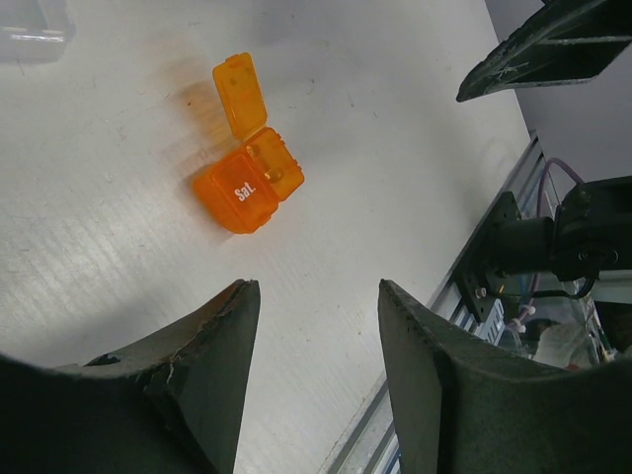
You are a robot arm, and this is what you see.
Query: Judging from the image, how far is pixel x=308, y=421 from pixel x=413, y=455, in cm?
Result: 16.7 centimetres
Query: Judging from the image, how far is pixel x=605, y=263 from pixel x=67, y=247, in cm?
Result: 42.1 centimetres
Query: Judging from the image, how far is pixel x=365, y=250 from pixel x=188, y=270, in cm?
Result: 14.5 centimetres
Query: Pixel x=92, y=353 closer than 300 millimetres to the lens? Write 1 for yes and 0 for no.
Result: 1
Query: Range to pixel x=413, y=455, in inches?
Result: 3.5 inches
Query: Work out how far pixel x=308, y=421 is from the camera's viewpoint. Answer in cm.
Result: 24.3 centimetres
